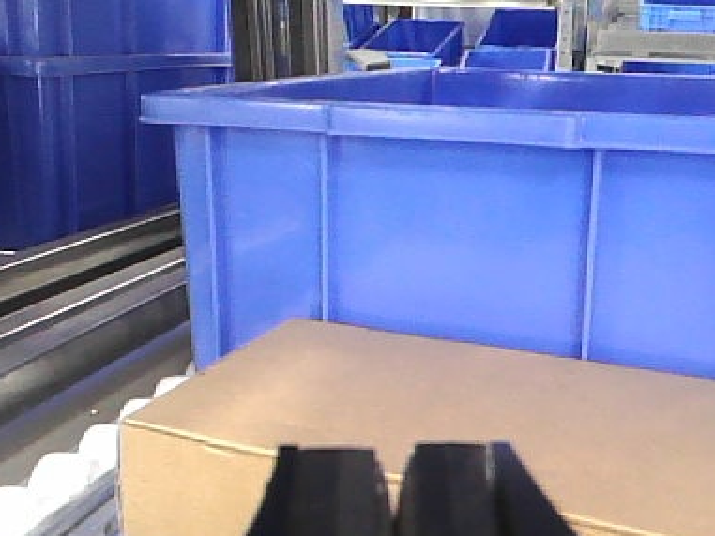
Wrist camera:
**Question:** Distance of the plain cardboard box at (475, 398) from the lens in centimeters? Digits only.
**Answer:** 39.2

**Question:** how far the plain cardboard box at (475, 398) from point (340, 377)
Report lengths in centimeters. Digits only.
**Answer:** 6.1

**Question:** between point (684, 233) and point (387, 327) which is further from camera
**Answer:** point (387, 327)

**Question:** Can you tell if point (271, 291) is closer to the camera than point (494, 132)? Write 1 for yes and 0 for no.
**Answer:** 0

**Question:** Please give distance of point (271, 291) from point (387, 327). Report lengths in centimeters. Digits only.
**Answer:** 6.7

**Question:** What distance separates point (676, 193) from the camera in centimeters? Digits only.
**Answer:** 40.4

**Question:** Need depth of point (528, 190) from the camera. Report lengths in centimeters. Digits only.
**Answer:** 42.8

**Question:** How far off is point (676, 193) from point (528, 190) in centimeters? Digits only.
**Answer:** 6.5

